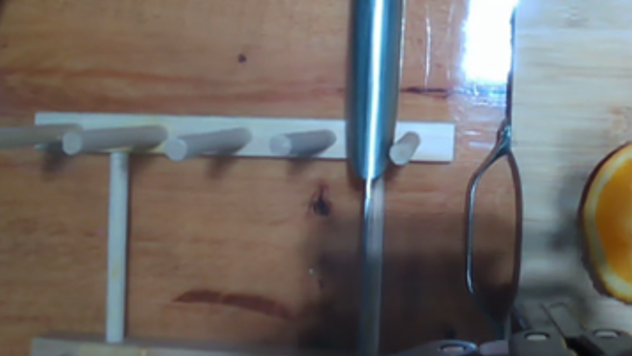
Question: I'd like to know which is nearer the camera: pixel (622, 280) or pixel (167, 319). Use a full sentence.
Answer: Between pixel (622, 280) and pixel (167, 319), the one closer to the camera is pixel (622, 280).

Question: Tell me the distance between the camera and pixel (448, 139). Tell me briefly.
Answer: Judging by eye, pixel (448, 139) is 395 mm from the camera.

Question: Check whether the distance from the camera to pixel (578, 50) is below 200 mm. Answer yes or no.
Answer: No.

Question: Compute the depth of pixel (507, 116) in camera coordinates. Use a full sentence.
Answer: From the viewpoint of this photo, pixel (507, 116) is 399 mm away.

